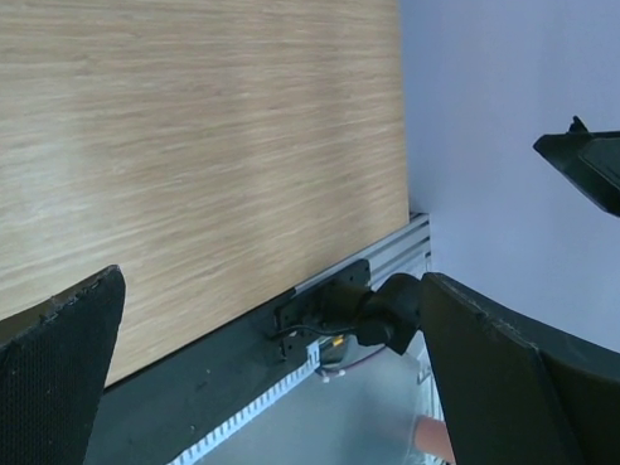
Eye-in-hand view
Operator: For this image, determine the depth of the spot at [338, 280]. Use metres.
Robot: Approx. 0.678 m
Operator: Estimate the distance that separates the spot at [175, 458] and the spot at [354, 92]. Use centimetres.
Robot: Approx. 50.6 cm
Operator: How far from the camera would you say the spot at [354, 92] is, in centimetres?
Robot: Approx. 69.0 cm
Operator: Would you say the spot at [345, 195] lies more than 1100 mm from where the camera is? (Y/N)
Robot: N
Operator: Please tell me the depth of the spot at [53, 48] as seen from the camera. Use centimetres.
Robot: Approx. 37.1 cm
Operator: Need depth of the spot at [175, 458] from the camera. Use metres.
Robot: Approx. 0.505 m
